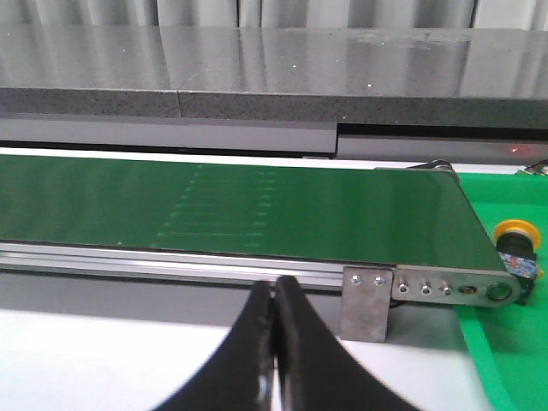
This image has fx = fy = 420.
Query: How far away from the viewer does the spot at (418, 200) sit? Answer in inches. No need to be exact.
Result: 14 in
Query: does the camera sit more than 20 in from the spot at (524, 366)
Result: no
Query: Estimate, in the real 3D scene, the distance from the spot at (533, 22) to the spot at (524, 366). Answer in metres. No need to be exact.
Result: 1.04 m
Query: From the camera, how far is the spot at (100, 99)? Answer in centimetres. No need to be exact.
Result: 60 cm
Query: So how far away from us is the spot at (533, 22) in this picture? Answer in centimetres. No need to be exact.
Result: 104 cm
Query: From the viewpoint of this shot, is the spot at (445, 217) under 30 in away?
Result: yes
